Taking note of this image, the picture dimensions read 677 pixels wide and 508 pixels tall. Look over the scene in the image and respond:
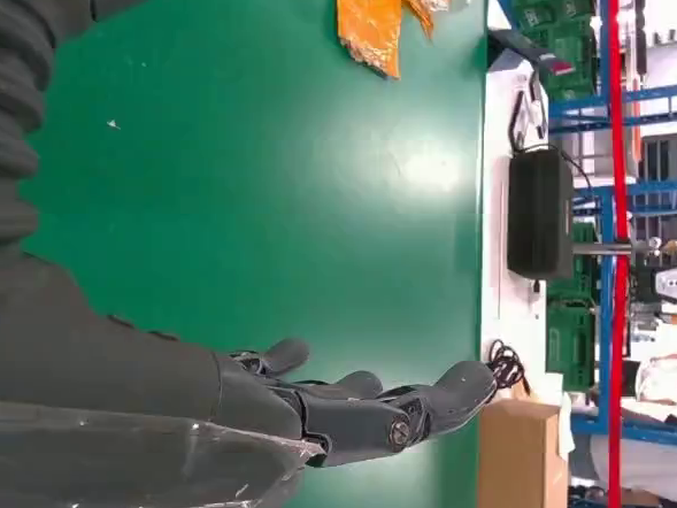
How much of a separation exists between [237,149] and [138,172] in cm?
8.2

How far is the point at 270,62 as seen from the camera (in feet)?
1.29

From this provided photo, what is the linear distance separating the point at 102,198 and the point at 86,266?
38mm

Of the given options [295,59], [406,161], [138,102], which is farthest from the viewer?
[406,161]

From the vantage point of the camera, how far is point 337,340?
458mm

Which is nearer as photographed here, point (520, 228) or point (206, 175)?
point (206, 175)

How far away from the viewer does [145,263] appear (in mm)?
303

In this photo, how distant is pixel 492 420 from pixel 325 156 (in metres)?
0.52

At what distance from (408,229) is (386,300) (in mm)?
94

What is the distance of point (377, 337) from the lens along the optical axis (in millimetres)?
516

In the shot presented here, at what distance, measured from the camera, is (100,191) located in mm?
282

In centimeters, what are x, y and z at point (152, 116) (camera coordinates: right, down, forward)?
(-11.2, -8.3, 30.8)

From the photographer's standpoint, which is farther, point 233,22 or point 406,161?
point 406,161

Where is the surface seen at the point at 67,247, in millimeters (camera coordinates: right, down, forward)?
(-139, -3, 266)

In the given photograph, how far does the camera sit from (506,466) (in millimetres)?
726

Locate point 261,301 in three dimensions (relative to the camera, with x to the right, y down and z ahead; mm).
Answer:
(-57, 36, 380)

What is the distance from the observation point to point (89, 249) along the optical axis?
0.28 meters

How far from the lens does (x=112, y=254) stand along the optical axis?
0.29 meters

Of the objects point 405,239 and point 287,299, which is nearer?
point 287,299

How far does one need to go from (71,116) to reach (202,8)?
127 millimetres

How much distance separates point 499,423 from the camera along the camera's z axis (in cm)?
74.7

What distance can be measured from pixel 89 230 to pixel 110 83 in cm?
8.4

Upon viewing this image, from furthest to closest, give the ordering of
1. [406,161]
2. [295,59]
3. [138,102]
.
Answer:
[406,161], [295,59], [138,102]
